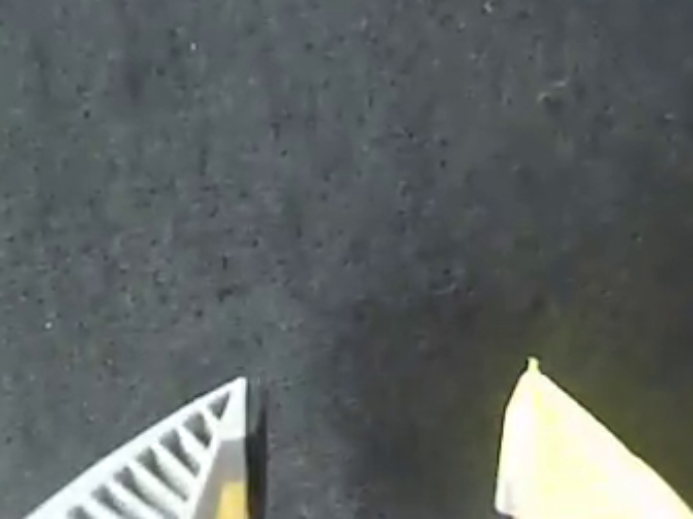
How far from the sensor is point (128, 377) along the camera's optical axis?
14.7 cm

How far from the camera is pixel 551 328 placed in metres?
0.134

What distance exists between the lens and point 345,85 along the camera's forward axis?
0.140 metres

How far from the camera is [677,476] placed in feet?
0.427

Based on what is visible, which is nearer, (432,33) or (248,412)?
(248,412)

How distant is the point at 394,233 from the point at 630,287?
3.4cm

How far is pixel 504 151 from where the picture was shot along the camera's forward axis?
135mm

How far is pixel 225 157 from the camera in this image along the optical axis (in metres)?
0.144

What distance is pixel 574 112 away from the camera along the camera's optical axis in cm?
13.3

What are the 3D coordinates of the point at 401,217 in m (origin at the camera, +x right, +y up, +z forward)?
(0.008, 0.006, 0.138)

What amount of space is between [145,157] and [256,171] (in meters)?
0.019

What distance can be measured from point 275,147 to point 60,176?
3.6 cm

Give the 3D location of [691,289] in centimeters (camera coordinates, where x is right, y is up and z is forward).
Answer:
(4.7, -0.4, 13.0)

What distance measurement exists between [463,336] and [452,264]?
0.035ft

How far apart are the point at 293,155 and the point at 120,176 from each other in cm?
2.9

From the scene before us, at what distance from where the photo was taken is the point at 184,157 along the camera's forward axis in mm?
146

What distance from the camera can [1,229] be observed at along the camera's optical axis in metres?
0.152

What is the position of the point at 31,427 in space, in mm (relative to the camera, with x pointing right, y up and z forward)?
(-51, -27, 151)

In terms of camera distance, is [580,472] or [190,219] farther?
[190,219]

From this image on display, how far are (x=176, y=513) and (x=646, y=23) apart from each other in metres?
0.090

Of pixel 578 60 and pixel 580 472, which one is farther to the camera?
pixel 578 60
